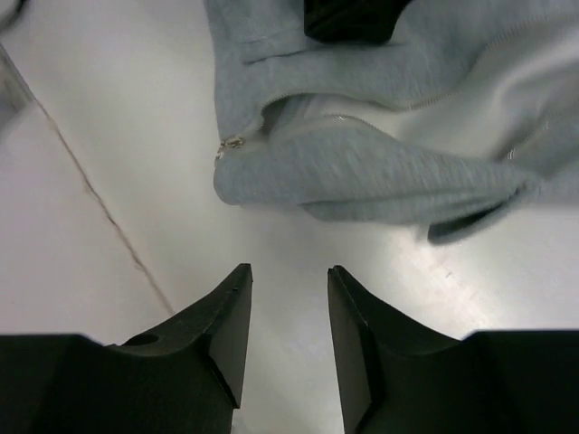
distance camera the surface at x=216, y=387 Roughly 8.0 cm.
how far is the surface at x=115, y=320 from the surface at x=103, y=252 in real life Roughly 7.3 cm.
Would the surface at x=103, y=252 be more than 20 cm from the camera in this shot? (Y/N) Y.
